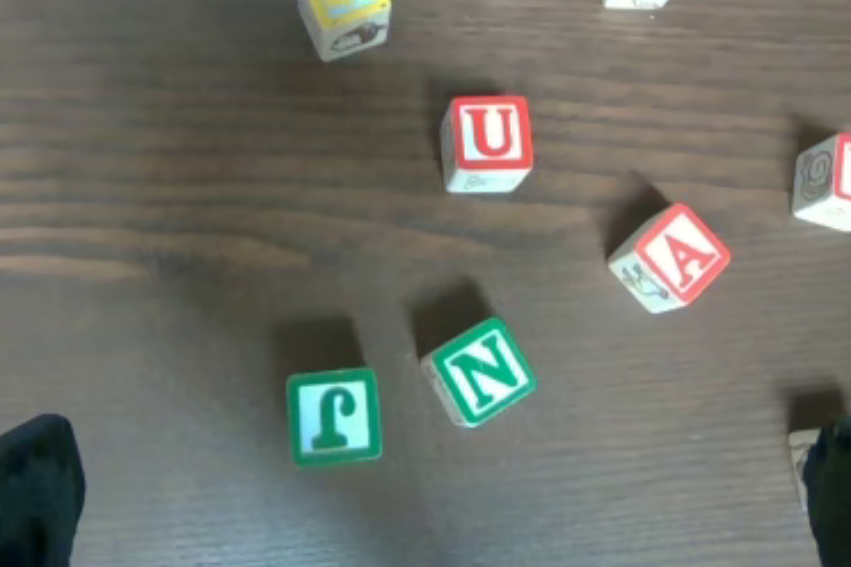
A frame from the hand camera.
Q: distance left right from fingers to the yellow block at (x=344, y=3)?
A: It's 3.7 cm left.
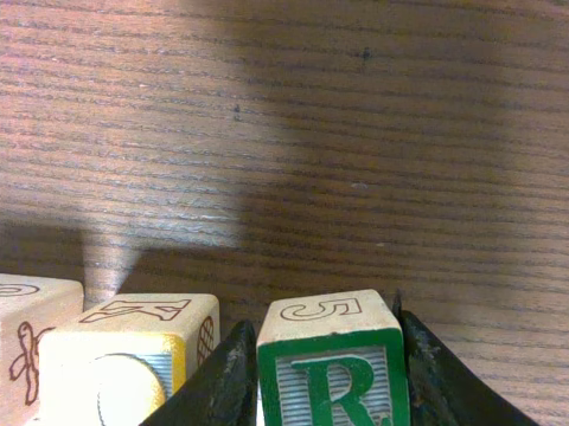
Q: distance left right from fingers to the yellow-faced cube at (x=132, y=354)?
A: It's 3.7 cm left.
